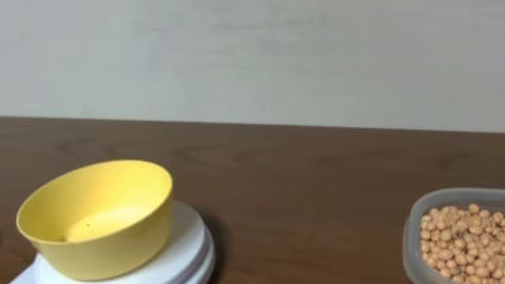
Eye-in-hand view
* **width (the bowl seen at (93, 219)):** 11.2 centimeters
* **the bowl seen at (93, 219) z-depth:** 38.0 centimeters
